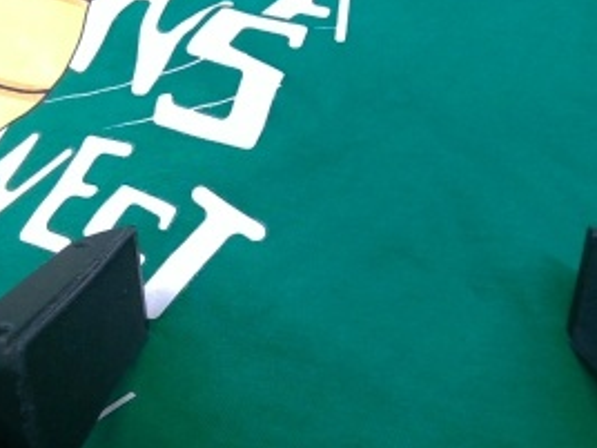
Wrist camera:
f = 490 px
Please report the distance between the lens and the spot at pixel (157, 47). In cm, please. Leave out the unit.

12.6

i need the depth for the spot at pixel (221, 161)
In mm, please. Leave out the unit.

105

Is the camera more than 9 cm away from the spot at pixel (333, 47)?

Yes

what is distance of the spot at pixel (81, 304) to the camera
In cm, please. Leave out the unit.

7.0

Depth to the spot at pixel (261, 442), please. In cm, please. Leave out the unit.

8.2

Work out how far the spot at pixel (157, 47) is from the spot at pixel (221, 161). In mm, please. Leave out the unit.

43

